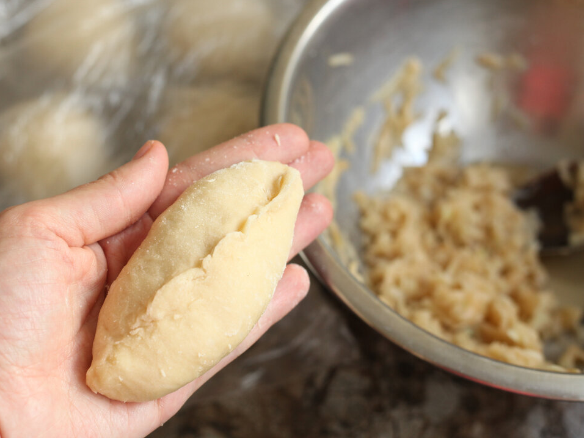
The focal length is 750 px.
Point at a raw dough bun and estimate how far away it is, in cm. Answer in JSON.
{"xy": [197, 281], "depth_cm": 28.4}
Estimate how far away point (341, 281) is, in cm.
31.7
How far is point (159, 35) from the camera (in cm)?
45.8
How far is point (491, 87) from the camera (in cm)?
44.5
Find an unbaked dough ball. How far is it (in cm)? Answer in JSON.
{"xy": [48, 146], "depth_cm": 41.7}
